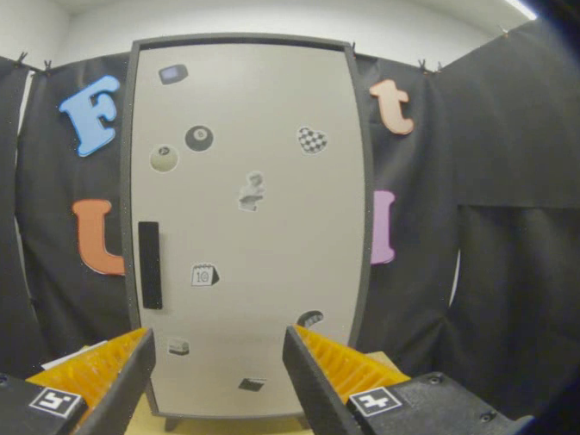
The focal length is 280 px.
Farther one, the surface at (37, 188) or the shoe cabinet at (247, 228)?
surface at (37, 188)
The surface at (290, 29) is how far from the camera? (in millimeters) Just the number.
1092
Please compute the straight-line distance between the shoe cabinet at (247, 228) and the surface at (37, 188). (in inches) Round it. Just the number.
38
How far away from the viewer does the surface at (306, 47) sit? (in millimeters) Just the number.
443
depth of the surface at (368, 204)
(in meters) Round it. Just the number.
0.47
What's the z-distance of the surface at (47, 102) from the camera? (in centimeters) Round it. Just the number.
80
